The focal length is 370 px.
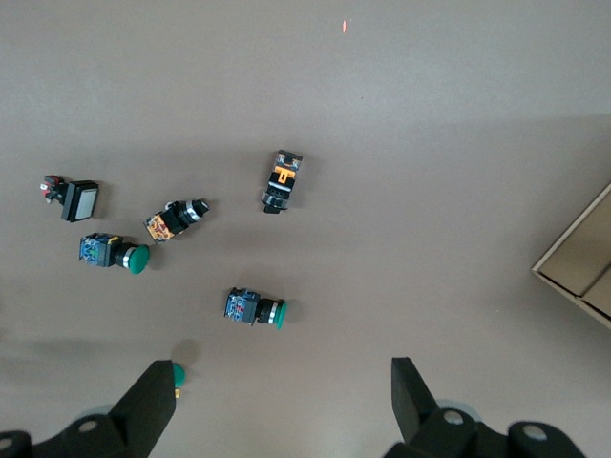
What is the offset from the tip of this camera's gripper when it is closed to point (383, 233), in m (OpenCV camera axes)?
(0.108, -0.056, 0.314)

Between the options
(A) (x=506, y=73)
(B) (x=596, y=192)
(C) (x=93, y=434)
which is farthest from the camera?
(B) (x=596, y=192)

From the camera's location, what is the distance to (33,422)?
22.97 inches

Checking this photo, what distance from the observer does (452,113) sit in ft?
1.43

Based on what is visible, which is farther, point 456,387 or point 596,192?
point 456,387

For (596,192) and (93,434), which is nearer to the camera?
(93,434)

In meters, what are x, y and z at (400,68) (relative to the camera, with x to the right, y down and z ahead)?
(0.107, -0.187, 0.423)

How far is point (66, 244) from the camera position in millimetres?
497

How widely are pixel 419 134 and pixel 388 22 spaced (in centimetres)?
12.9

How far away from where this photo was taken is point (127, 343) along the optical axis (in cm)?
53.7

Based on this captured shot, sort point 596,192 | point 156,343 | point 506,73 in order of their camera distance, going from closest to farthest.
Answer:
point 506,73
point 596,192
point 156,343

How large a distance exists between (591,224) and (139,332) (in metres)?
0.61

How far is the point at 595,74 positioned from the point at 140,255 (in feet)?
1.92

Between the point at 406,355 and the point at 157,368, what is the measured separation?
1.485 ft

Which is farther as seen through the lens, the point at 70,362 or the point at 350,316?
the point at 70,362

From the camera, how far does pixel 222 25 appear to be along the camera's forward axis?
0.42m

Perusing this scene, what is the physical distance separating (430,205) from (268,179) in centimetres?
20.6

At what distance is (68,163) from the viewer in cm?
46.7

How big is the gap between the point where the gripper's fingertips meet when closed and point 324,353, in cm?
38.6

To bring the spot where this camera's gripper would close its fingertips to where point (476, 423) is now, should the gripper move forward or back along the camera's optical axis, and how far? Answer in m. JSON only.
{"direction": "back", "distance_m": 0.062}

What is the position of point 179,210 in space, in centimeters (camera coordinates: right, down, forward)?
(-16.0, -2.5, 45.7)

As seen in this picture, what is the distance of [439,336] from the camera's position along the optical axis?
0.52 meters

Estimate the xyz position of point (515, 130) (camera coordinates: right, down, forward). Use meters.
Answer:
(0.247, -0.120, 0.437)

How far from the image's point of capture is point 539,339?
0.51 metres

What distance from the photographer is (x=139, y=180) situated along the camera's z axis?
1.540ft

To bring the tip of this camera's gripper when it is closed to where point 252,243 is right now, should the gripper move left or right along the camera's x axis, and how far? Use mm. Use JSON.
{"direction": "left", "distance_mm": 62}

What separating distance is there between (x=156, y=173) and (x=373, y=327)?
356 mm
